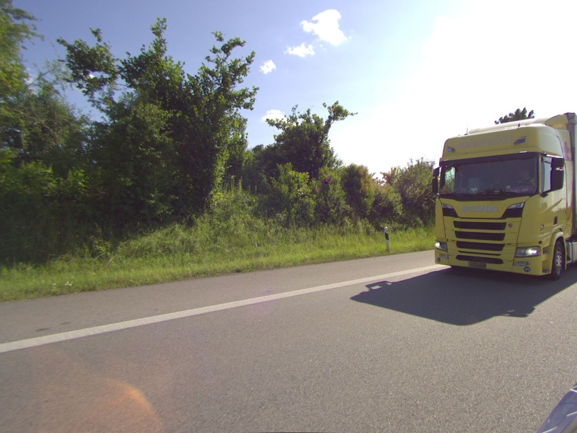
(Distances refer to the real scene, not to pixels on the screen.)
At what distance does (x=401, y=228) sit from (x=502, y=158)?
1104 cm

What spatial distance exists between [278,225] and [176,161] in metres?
4.75

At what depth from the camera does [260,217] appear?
1522 cm

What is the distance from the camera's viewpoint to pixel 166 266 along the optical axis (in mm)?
10414

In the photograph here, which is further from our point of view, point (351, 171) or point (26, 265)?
point (351, 171)

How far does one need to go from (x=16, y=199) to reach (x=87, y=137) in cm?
255

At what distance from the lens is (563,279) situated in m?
8.04

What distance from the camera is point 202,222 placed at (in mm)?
13291

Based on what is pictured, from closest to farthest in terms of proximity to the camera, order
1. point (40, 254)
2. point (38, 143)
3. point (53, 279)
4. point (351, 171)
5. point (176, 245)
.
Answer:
point (53, 279)
point (40, 254)
point (176, 245)
point (38, 143)
point (351, 171)

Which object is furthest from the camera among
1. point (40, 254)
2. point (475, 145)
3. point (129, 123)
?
point (129, 123)

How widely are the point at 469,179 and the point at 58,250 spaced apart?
1135 centimetres

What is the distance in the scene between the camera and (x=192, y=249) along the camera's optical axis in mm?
11770

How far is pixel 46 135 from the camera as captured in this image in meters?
13.2

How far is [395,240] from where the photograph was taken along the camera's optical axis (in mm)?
17352

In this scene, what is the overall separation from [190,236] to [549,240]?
10001 mm

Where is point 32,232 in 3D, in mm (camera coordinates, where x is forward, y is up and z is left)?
(9801, -419, 6919)

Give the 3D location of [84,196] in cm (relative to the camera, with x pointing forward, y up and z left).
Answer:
(1100, 59, 622)

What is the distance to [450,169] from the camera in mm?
9417

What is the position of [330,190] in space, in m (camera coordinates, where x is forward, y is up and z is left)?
(17.47, 1.22, -2.06)

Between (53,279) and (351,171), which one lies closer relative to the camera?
(53,279)

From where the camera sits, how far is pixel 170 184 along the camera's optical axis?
482 inches

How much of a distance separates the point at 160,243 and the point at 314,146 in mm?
12252

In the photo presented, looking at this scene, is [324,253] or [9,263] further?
[324,253]
